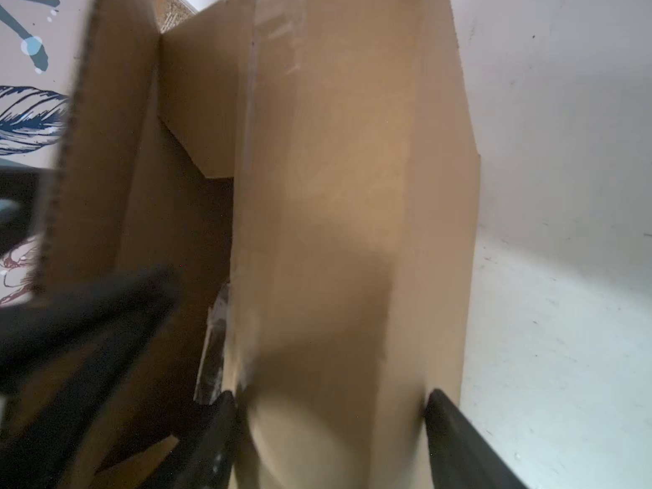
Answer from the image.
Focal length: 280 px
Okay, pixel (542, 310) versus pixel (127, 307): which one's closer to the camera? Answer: pixel (127, 307)
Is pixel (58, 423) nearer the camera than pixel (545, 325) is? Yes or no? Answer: yes
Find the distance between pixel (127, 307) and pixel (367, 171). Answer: ~67 millimeters
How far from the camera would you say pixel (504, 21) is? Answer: ~208 millimeters
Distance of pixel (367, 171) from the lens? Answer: ~71 millimeters
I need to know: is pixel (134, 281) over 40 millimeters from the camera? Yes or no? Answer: yes
